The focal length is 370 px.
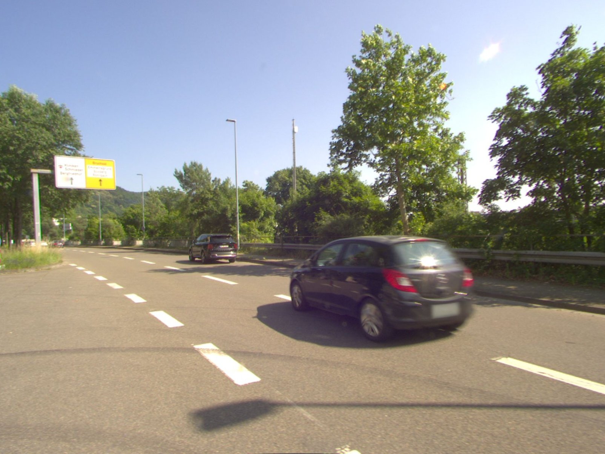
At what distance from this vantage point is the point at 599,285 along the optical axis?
29.4 ft

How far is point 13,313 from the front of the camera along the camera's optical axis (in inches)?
287

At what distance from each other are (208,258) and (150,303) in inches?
488

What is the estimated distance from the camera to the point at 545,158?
33.9ft

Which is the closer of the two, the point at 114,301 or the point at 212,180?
the point at 114,301

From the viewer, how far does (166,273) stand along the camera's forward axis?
50.8ft

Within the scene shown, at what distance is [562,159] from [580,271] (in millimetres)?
2812

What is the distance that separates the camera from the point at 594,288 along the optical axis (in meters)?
8.91

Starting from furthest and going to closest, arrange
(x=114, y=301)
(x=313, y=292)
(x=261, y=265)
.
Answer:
(x=261, y=265) > (x=114, y=301) > (x=313, y=292)

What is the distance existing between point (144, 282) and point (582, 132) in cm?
1518

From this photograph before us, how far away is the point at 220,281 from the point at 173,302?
4.17 m

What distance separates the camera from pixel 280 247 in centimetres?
2447

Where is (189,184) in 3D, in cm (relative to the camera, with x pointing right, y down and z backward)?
(-1299, -471, -4239)

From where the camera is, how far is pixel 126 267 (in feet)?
61.5

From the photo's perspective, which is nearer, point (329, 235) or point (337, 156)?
point (337, 156)

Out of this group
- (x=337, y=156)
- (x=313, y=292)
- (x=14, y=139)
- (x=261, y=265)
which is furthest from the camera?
(x=14, y=139)

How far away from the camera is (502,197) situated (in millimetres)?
12235

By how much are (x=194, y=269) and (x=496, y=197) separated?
12785 mm

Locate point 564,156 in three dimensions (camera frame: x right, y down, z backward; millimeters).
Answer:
(8084, -2086, -11635)

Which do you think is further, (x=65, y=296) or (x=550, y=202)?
(x=550, y=202)

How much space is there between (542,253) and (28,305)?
13095 millimetres

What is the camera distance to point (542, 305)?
792cm

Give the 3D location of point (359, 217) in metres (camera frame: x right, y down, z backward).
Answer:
(3.10, -0.50, -20.29)
